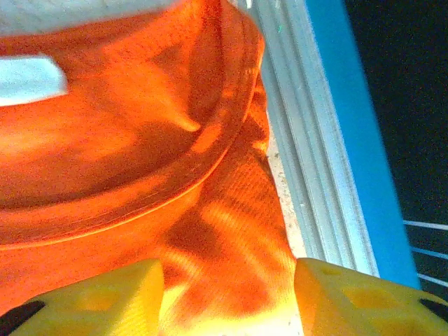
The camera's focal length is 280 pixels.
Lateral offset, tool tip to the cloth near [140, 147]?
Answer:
3.7 centimeters left.
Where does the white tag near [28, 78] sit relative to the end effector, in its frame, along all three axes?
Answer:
7.3 centimeters left; 5.9 centimeters up; 3.5 centimeters forward.
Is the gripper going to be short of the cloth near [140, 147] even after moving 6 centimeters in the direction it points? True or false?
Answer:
False.
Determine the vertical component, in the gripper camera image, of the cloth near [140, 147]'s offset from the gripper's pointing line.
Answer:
3.0 centimeters up.
